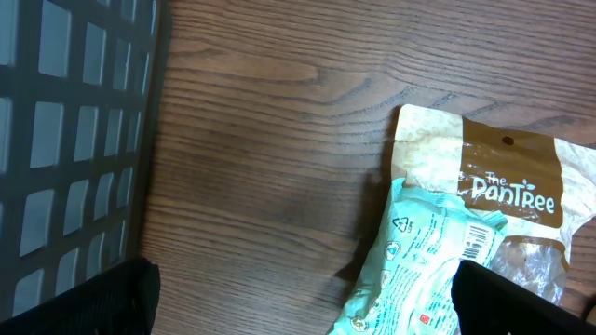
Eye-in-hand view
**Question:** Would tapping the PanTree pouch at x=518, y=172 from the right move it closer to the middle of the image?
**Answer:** Yes

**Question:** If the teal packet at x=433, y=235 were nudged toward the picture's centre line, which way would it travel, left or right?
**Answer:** Left

